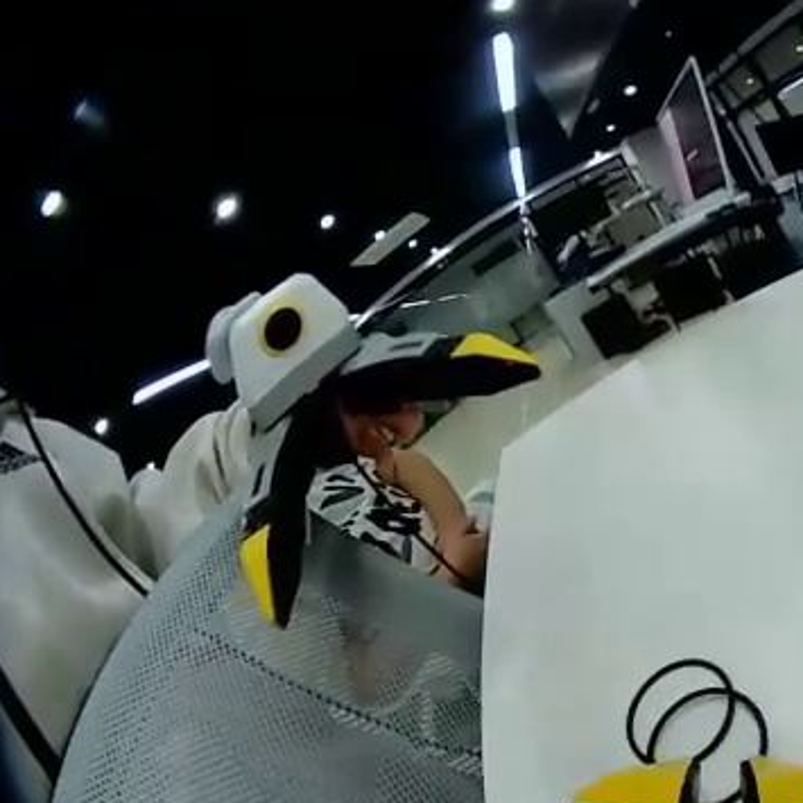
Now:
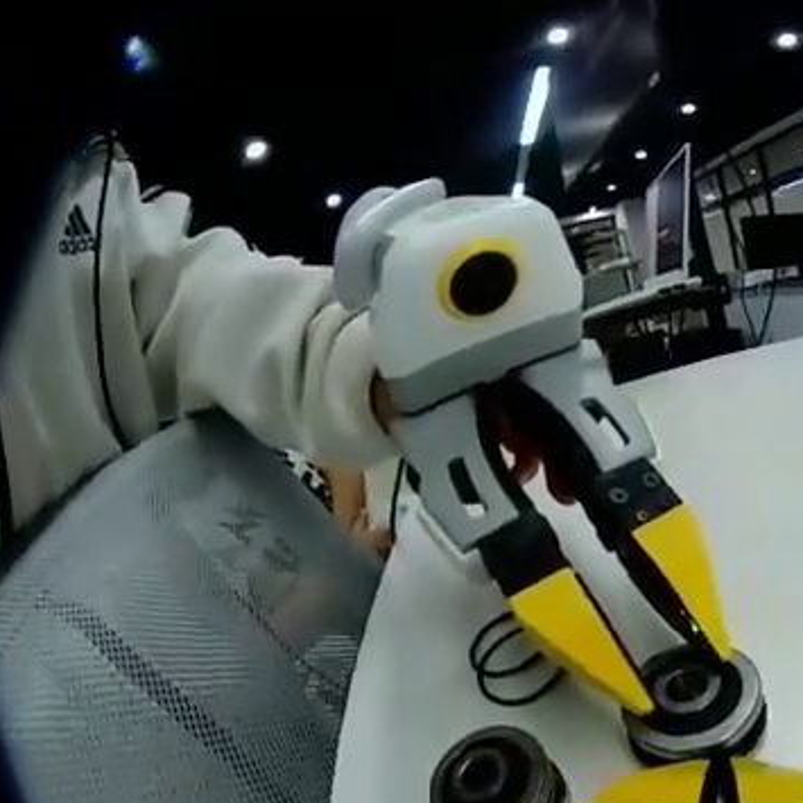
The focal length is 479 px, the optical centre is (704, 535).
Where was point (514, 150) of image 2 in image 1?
[499, 119]
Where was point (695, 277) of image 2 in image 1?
[743, 192]
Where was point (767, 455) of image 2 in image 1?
out of view
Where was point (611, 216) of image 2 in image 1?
[618, 155]
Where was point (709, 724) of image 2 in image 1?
out of view
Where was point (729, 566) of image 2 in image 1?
out of view
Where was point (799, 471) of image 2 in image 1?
out of view
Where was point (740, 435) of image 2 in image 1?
out of view
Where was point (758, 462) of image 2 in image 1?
out of view
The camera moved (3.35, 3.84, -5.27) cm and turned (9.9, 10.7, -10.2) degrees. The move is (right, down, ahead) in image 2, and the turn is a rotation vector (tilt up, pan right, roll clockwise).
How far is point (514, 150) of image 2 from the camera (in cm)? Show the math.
Match in image 1: (499, 119)
Lens distortion: too large to triangulate
Depth ~ 279.8 cm
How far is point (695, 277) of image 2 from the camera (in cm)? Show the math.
Match in image 1: (743, 192)
Lens distortion: too large to triangulate
Depth ~ 67.9 cm
